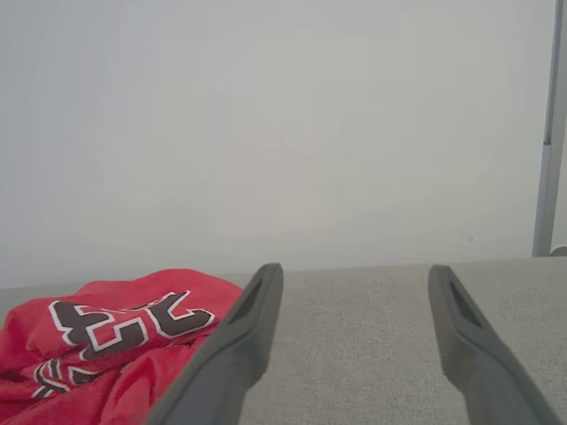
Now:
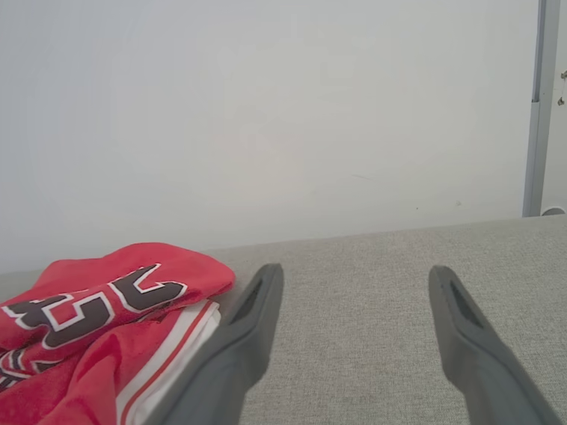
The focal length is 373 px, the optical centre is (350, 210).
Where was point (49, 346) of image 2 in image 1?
[86, 358]
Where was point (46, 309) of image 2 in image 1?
[89, 329]
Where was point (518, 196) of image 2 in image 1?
[528, 234]
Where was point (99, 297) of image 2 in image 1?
[136, 322]
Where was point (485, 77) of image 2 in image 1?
[498, 121]
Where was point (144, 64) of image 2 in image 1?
[179, 97]
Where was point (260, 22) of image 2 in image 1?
[289, 64]
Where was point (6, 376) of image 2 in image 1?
[45, 385]
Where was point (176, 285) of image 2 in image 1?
[205, 313]
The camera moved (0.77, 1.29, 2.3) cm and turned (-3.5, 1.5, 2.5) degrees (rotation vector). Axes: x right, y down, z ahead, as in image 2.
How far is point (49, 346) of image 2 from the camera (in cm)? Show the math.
In image 1: (86, 358)
Lens distortion: too large to triangulate
Depth by eye ≈ 21.8 cm
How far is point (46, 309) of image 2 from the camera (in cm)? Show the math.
In image 1: (89, 329)
Lens distortion: too large to triangulate
Depth by eye ≈ 21.3 cm
